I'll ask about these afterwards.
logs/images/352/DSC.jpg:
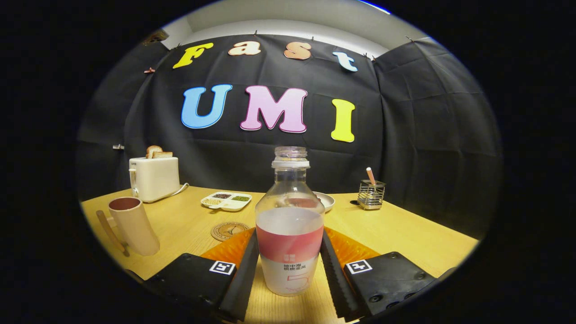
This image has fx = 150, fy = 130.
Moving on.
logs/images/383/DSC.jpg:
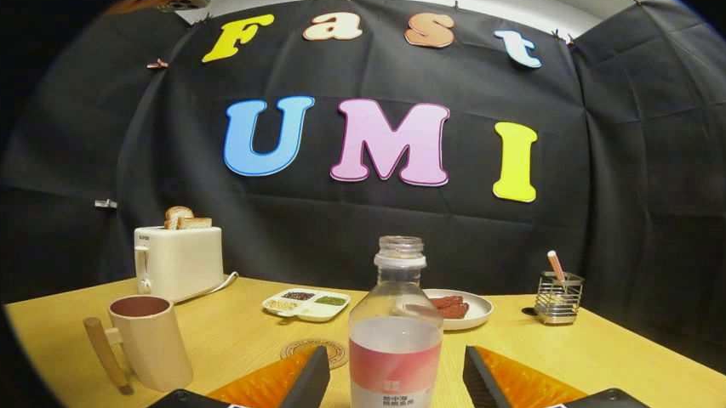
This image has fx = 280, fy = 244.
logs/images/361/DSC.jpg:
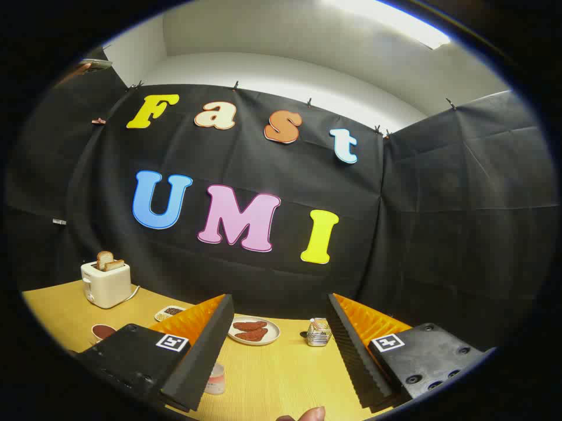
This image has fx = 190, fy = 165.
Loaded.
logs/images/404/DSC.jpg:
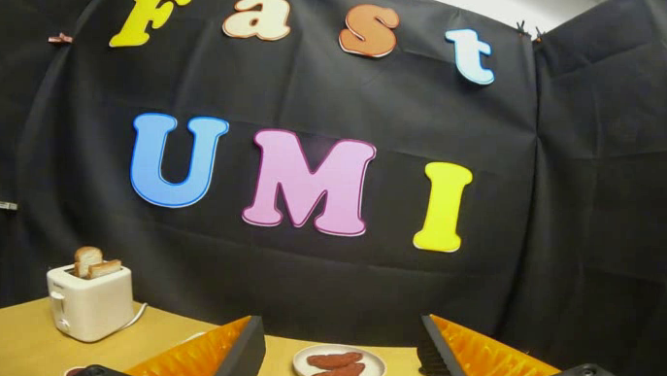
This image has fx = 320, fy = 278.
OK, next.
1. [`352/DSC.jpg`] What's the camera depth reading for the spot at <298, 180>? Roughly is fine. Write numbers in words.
Twelve centimetres.
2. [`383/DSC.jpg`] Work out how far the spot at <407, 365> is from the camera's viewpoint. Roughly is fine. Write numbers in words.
Thirteen centimetres.
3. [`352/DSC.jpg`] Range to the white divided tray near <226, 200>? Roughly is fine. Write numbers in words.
Forty-two centimetres.
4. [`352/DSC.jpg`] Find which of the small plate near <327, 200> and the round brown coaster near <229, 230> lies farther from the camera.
The small plate.
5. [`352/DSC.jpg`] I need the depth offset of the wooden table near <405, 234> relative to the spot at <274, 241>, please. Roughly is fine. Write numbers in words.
Twelve centimetres.
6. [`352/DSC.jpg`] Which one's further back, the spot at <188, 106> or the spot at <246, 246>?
The spot at <188, 106>.
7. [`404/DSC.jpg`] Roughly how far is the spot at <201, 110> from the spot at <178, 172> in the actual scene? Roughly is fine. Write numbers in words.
Twenty-three centimetres.
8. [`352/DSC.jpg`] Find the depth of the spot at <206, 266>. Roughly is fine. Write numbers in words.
Six centimetres.
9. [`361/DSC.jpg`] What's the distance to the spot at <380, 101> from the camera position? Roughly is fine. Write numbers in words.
One hundred thirty-one centimetres.
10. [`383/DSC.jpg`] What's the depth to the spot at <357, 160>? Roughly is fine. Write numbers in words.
Eighty-two centimetres.
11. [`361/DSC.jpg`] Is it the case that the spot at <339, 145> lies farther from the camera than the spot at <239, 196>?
Yes.
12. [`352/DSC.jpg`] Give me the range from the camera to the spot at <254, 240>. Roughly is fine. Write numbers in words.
Eleven centimetres.
